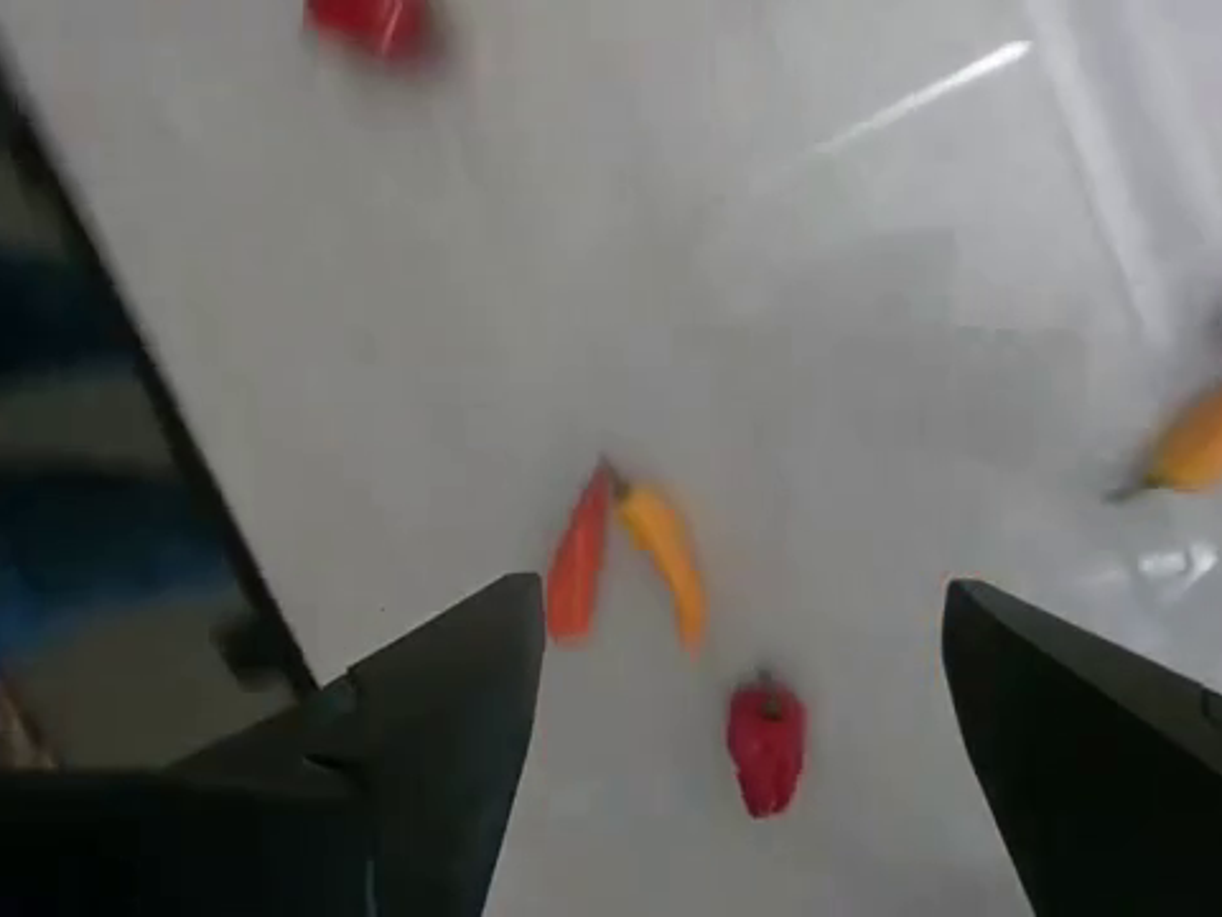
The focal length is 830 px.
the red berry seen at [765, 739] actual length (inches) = 1.6
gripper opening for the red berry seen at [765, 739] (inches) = 0.9
